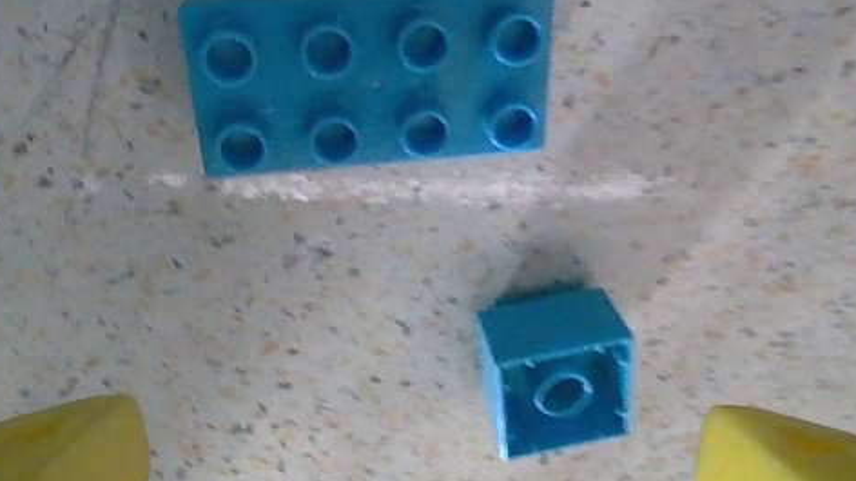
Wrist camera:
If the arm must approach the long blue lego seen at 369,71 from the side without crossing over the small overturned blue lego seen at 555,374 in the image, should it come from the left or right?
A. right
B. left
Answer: B.
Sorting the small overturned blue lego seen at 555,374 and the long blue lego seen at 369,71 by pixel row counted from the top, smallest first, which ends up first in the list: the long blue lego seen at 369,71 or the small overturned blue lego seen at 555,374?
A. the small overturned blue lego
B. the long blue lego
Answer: B.
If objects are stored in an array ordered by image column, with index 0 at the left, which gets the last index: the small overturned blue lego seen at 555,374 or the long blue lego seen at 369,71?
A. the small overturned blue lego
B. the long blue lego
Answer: A.
